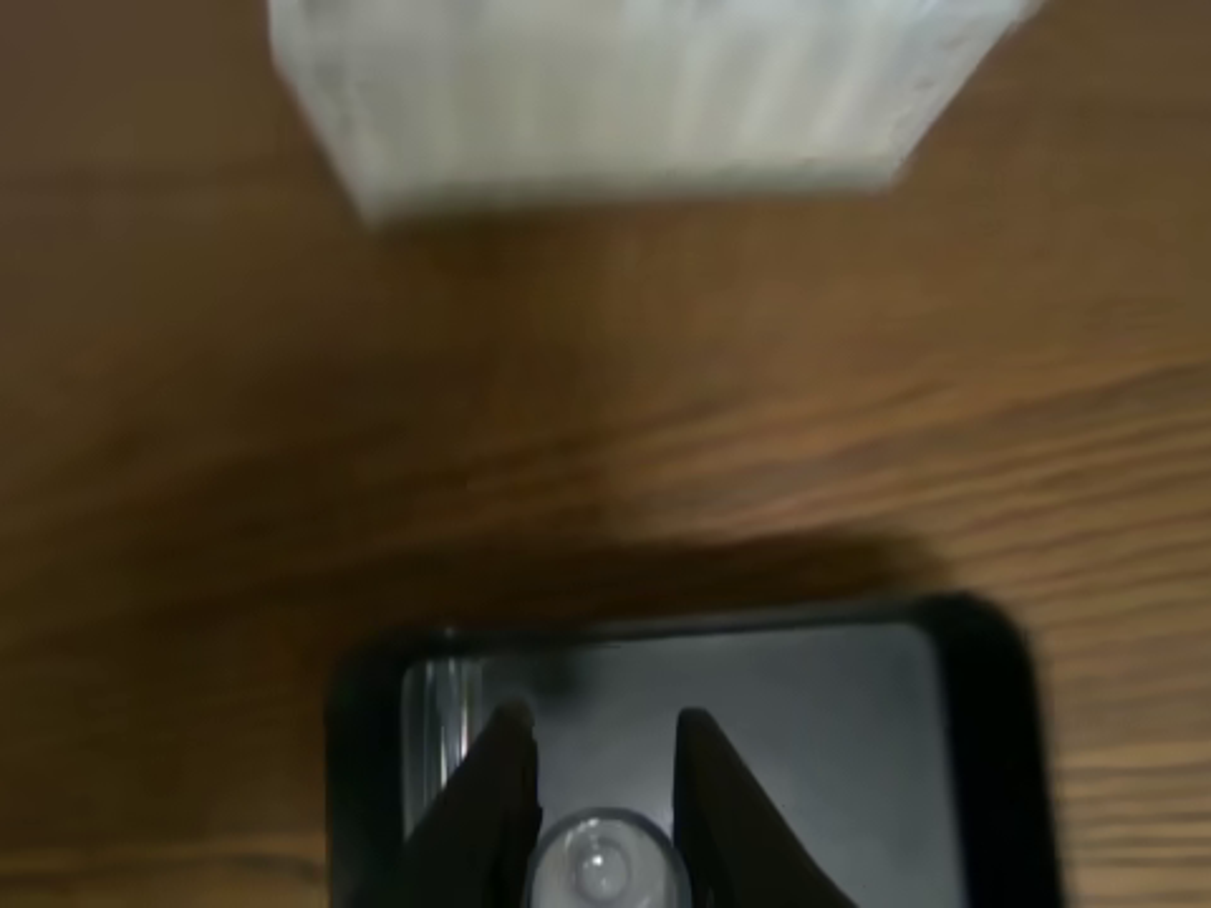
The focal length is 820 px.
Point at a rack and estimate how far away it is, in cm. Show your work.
Pixel: (621, 102)
Edges: (304, 112), (942, 112)
Size in pixels = 942 - 304 = 638 px
Physical size ≈ 18.7 cm
Distance = focal length × physical size / size in pixels = 820 × 18.7 / 638 = 24.0 cm
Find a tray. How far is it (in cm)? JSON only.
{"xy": [995, 757], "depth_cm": 22.7}
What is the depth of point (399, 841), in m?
0.225
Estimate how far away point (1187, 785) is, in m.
0.254
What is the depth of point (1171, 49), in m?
0.304
